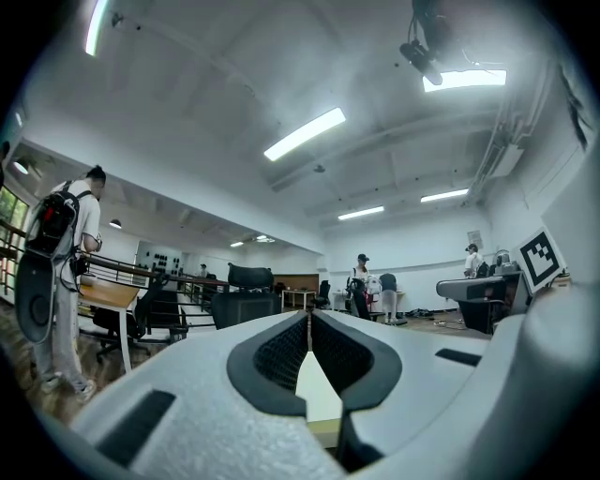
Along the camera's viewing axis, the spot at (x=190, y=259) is 4.249m out.
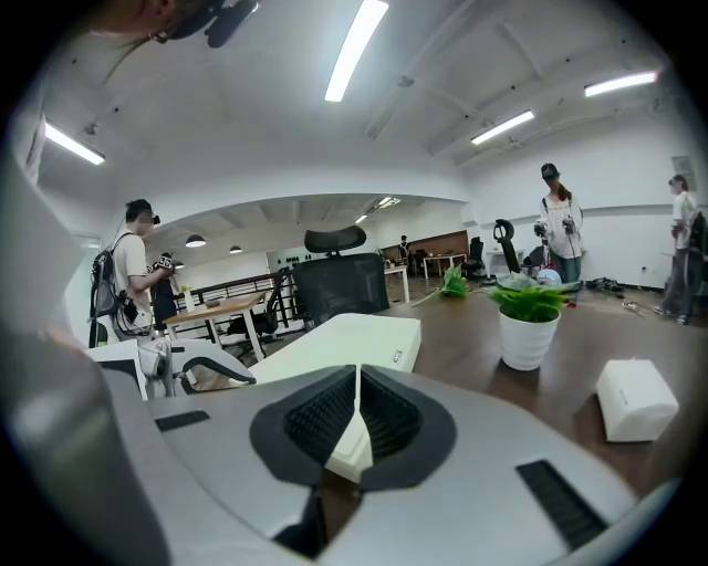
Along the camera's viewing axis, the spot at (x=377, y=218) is 4.976m out.
